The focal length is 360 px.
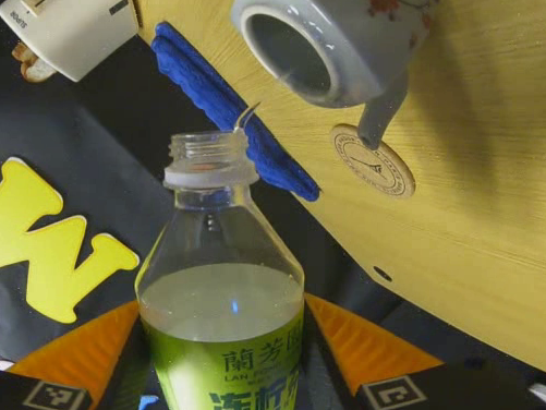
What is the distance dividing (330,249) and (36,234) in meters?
0.621

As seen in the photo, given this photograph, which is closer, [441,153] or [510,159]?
[510,159]

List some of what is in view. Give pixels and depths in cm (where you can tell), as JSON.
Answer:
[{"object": "toaster", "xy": [64, 13], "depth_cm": 27.4}, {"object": "open teapot", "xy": [335, 21]}, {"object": "coaster", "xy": [373, 160]}, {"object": "water bottle", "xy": [222, 327]}, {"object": "blue cloth", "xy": [231, 109]}]

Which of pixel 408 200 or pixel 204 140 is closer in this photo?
pixel 204 140

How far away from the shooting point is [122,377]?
8.5 centimetres

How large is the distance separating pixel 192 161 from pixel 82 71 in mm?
458

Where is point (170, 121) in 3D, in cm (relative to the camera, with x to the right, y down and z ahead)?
(-17.5, -16.1, 56.3)

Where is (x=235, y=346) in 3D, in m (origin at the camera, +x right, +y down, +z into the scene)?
(-0.010, 0.050, 0.100)

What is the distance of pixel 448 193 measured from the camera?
9.68 inches

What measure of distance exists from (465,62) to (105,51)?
0.479 metres

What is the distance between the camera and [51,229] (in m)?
0.541

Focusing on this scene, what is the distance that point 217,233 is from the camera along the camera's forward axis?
10.7 cm

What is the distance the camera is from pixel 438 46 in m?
0.134

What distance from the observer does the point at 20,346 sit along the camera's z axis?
0.597m

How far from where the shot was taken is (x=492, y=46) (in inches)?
4.38

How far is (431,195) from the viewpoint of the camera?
10.70 inches

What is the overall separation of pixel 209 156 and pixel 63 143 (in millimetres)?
528

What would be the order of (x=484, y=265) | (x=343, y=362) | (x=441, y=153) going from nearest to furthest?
(x=343, y=362), (x=441, y=153), (x=484, y=265)
